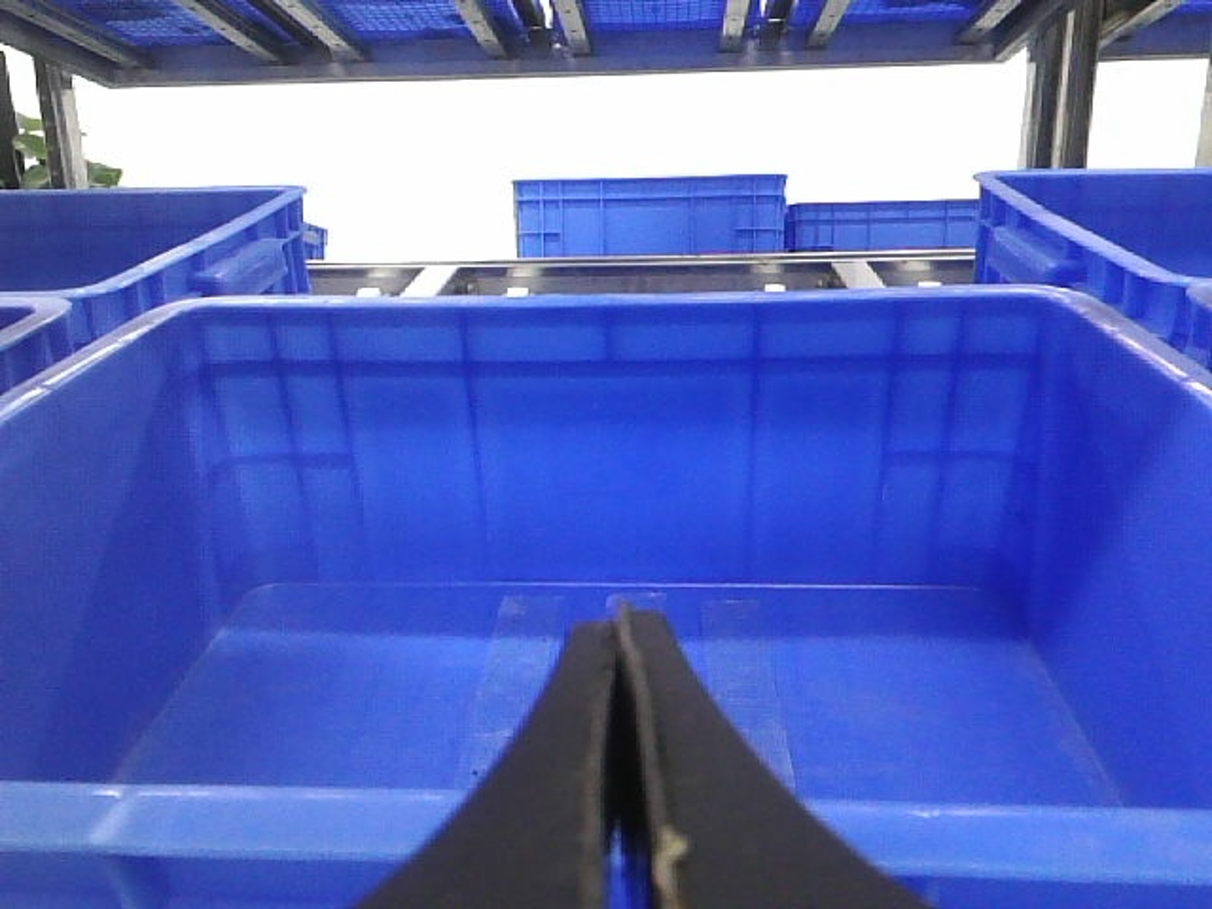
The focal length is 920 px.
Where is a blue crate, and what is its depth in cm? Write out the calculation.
Position in the image: (658, 216)
Endpoints: (518, 219), (785, 212)
Span in pixels = sqrt((785 - 518)^2 + (219 - 212)^2) = 267 px
Physical span: about 38.7 cm
Depth = focal length * physical span / span in pixels = 920 * 38.7 / 267 = 133.3 cm
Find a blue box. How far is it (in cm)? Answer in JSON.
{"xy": [120, 254], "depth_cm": 75.7}
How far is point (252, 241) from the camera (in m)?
0.627
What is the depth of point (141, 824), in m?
0.166
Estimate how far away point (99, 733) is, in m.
0.365
